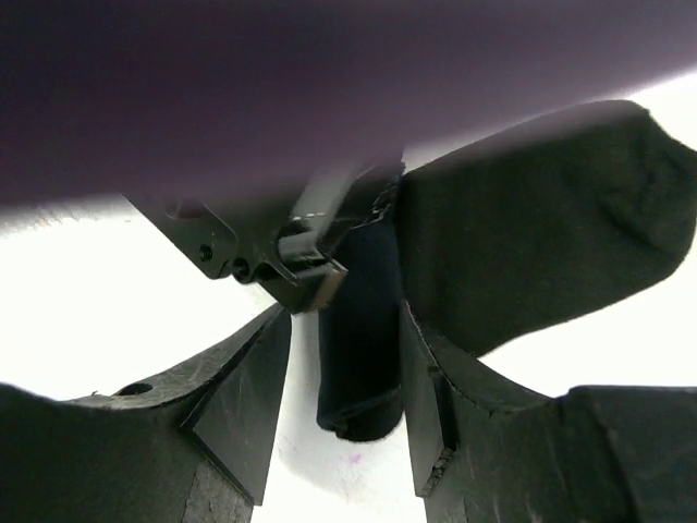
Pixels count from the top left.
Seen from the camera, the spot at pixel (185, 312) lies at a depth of 17 cm.
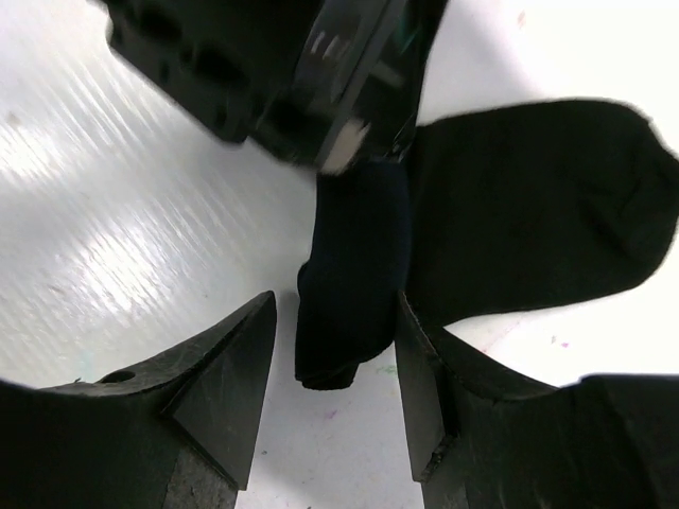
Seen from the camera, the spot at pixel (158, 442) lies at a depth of 6 cm.
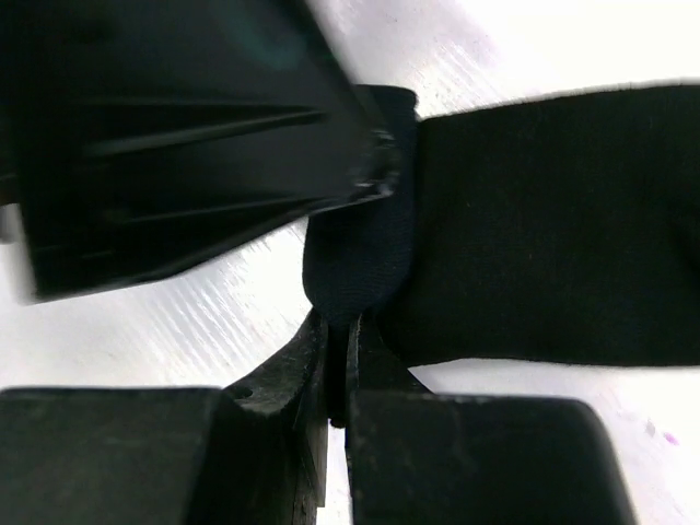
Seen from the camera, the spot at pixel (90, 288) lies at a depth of 7 cm.
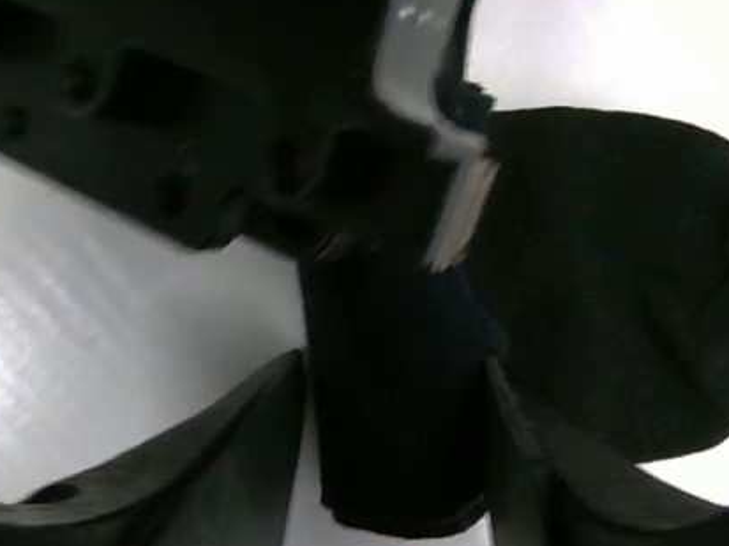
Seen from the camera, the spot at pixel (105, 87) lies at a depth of 6 cm.
